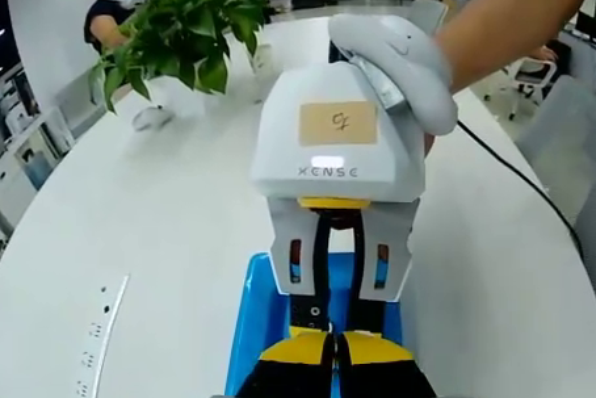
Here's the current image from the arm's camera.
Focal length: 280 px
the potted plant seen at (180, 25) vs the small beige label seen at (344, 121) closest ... small beige label
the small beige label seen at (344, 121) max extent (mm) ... 25
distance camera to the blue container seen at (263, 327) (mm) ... 220
